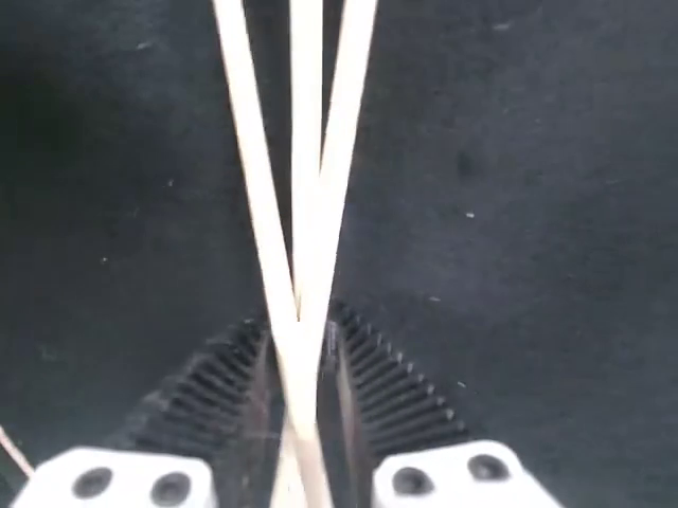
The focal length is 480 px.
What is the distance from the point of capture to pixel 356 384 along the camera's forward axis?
0.322ft

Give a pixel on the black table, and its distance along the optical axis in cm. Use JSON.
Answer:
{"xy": [551, 212], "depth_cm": 13.3}

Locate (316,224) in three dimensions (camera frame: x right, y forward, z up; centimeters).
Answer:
(-0.4, 11.0, 0.5)

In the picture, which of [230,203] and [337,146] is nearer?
[337,146]

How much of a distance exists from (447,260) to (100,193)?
98mm

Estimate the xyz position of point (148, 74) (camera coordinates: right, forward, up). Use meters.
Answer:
(-0.046, 0.119, 0.043)

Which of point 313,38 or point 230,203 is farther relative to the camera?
point 230,203

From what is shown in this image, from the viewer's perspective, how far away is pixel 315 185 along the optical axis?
11.0cm

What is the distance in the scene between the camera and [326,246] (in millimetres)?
112

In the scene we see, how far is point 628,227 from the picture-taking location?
0.441ft

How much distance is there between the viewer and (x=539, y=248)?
0.448ft

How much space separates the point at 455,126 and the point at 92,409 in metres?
0.140

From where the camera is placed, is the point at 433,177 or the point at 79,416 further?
the point at 79,416

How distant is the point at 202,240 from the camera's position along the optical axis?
0.135 m

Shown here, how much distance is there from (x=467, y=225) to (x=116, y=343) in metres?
0.110

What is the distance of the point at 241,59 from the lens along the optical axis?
11.0 centimetres

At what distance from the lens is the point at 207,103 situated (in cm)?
12.2
